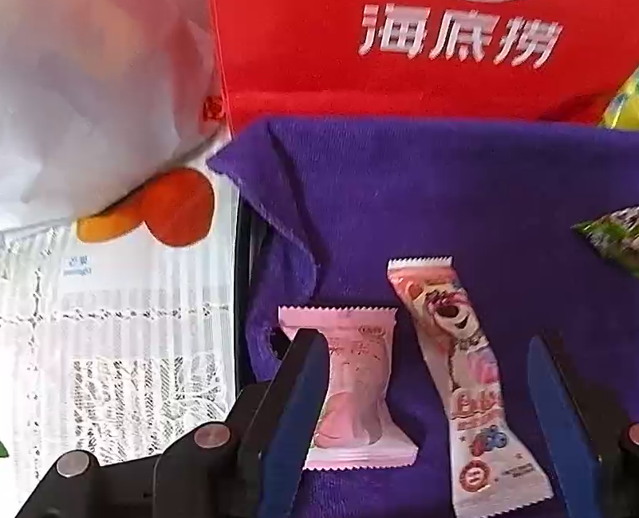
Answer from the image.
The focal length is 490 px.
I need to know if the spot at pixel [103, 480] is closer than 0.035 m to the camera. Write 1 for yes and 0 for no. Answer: 0
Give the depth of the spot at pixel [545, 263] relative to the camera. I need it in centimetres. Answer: approx. 23.9 cm
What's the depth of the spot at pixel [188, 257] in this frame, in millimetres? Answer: approx. 245 mm
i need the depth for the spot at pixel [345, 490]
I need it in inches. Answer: approx. 7.4 in
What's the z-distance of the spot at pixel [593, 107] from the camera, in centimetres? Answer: approx. 24.0 cm
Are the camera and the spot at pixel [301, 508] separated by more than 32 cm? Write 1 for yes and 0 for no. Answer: 0
